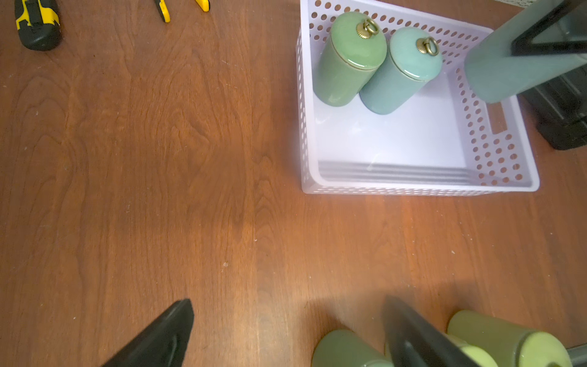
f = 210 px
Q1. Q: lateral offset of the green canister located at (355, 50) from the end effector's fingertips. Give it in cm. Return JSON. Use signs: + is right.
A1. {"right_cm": 8}

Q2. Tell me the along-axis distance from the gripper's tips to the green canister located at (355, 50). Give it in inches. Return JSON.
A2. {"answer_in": 9}

